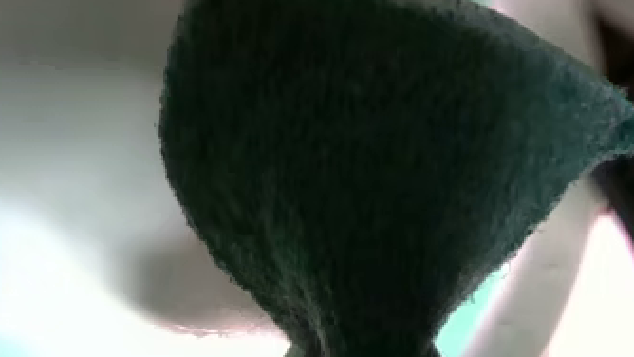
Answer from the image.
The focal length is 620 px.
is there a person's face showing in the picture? no
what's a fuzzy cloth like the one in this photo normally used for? wiping or drying things
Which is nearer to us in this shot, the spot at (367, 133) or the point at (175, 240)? Between the spot at (367, 133) and the point at (175, 240), the one closer to the camera is the spot at (367, 133).
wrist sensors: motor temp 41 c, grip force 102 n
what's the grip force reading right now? 102 n
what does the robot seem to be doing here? handling a cloth, maybe wiping
